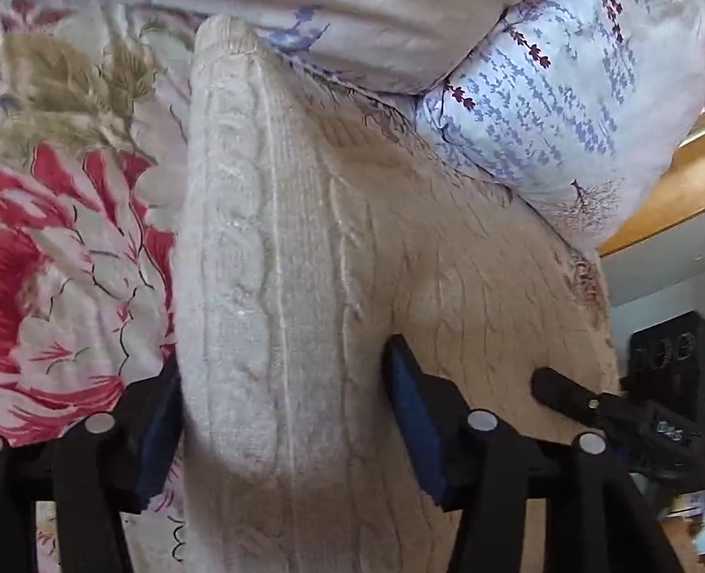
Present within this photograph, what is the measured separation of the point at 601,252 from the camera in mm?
1465

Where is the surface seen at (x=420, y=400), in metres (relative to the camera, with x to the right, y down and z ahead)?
(0.017, 0.027, 0.092)

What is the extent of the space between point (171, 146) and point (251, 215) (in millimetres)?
61

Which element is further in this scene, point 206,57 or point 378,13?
point 378,13

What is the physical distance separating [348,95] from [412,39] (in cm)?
5.6

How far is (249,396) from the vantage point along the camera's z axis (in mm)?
85

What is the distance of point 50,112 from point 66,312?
0.073 m

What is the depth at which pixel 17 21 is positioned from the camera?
8.7 cm

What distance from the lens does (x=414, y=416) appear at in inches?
3.66

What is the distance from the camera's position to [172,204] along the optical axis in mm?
126

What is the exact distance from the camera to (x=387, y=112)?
0.785ft

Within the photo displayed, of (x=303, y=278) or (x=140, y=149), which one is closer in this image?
(x=303, y=278)

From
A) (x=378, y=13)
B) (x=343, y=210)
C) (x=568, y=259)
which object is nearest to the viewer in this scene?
(x=343, y=210)

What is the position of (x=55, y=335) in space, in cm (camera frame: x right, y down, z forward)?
(-8.5, 1.7, 9.3)

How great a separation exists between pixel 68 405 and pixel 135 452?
0.049 meters

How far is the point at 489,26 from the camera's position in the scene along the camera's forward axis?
0.210 metres

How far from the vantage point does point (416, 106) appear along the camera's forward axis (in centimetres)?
25.9

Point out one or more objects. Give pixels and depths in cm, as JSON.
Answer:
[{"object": "pillows", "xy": [550, 98], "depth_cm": 23.9}]
